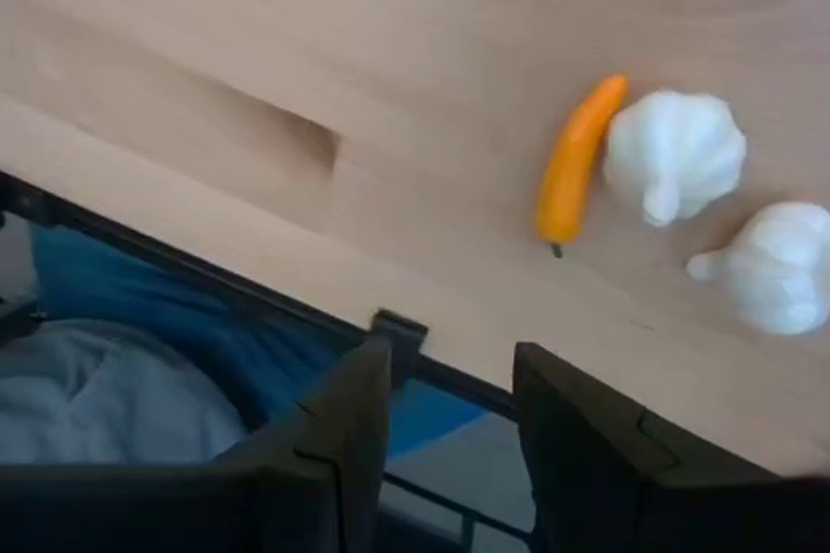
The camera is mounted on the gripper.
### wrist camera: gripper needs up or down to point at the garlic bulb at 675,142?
Up

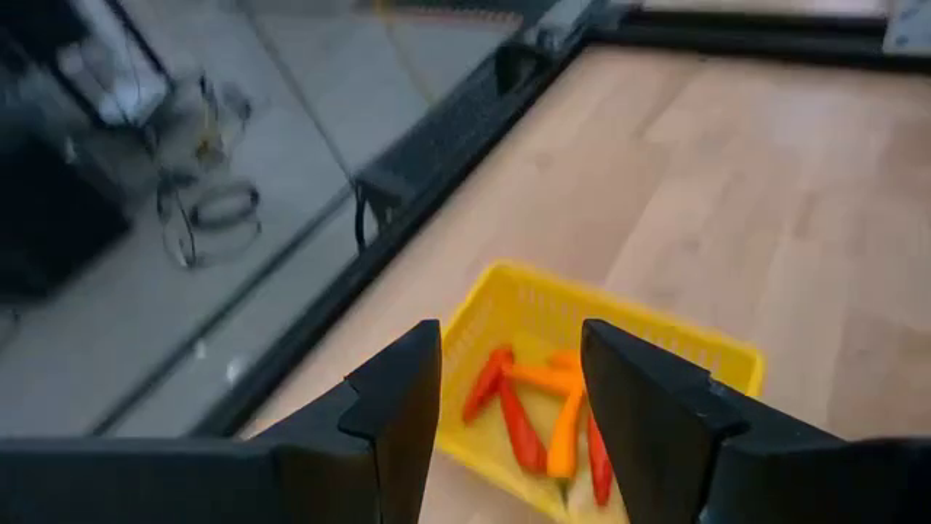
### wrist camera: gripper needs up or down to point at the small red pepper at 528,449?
Down

